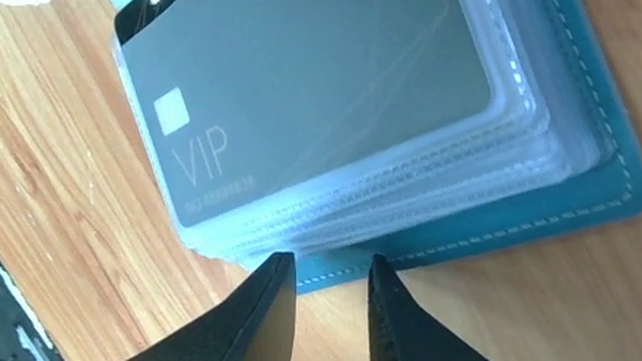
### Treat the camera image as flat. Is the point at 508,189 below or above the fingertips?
above

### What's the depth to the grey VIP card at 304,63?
approx. 11.9cm

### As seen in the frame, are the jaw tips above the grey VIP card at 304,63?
no

